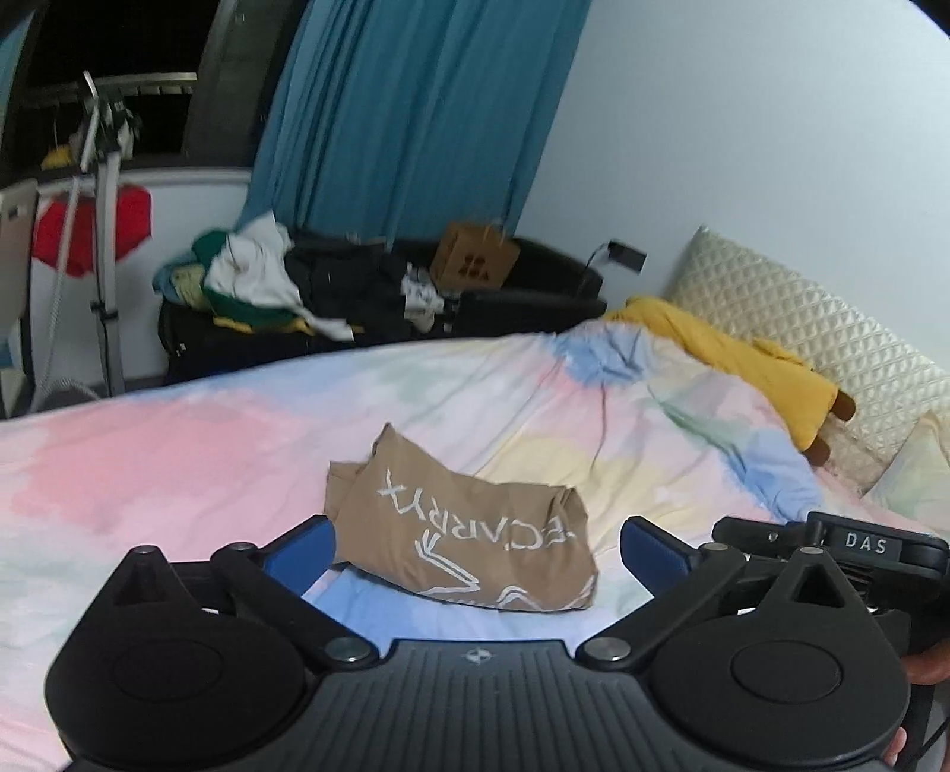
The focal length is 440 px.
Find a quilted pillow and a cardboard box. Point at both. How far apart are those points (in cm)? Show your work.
Quilted pillow: at (790, 309), depth ≈ 112.0 cm
Cardboard box: at (475, 262), depth ≈ 186.0 cm
Gap in the image plane ≈ 104.8 cm
Depth gap = 186.0 - 112.0 = 74.0 cm
Distance = √(gap in the image plane² + depth gap²) = √(104.8² + 74.0²) = 128.3 cm
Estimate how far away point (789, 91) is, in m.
0.988
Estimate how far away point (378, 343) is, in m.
1.301
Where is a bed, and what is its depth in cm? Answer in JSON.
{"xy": [149, 475], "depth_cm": 41.2}
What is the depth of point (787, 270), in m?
1.113
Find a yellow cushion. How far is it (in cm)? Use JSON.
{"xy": [731, 357], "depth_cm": 115.8}
